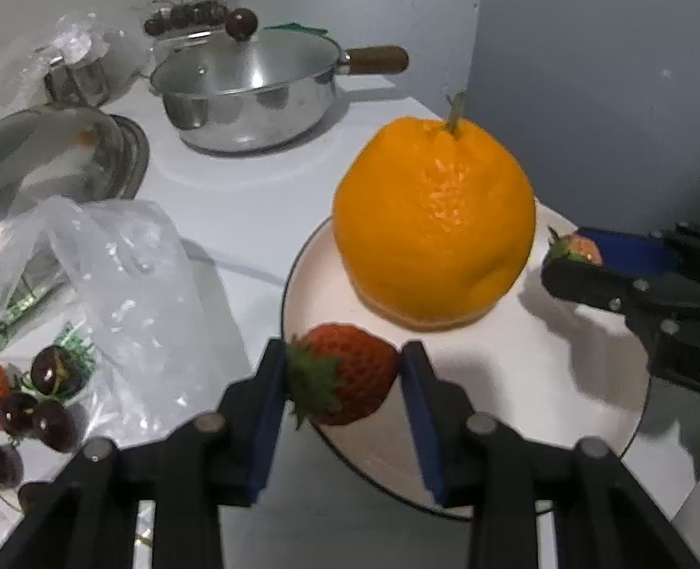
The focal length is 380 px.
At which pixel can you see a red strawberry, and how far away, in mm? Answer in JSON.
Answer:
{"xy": [345, 374], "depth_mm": 101}

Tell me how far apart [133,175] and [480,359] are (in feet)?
0.952

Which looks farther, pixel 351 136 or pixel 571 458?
pixel 351 136

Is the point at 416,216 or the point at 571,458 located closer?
the point at 571,458

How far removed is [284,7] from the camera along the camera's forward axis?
46.4cm

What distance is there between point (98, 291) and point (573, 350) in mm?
227

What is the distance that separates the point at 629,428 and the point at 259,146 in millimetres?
302

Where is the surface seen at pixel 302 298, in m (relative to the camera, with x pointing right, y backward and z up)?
(-0.022, -0.173, -0.006)

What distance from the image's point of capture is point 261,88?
0.238m

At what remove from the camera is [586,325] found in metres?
0.183

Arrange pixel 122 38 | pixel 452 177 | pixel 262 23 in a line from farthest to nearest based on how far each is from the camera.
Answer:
pixel 262 23, pixel 122 38, pixel 452 177

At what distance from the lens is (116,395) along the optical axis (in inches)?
6.20

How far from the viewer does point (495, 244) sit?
5.26 inches

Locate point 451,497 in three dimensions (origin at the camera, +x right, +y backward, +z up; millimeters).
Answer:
(21, -68, -44)

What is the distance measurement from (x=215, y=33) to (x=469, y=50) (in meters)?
0.542

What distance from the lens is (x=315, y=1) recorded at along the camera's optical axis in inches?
18.71

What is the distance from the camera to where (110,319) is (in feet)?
0.418

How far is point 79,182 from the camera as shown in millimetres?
228
